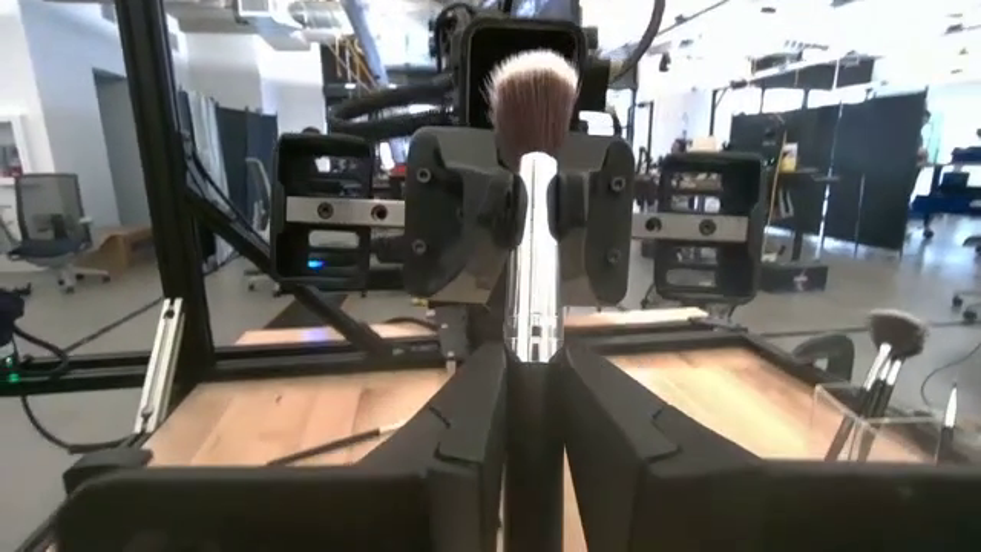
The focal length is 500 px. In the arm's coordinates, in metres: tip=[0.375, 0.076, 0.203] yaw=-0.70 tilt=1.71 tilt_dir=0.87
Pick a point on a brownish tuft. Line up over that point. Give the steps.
Brownish tuft: pixel (534, 115)
Where the gripper would land: (534, 362)
Offset right in the image ~ 0.003 m
Offset up in the image ~ 0.031 m
Image right, in the arm's axes = (cos(yaw), sin(yaw)) = (cos(-0.70), sin(-0.70)) = (0.765, -0.644)
Image up, in the arm's axes = (-sin(yaw), cos(yaw)) = (0.644, 0.765)
Move = offset right * image right + offset up * image up = 0.003 * (0.765, -0.644) + 0.031 * (0.644, 0.765) = (0.022, 0.022) m
Goal = tip + move = (0.375, 0.076) + (0.022, 0.022) = (0.397, 0.098) m
Distance to move = sqrt(0.022**2 + 0.022**2) = 0.031 m
Lined up before moving (within 0.02 m)? 0.031 >= 0.02, so no
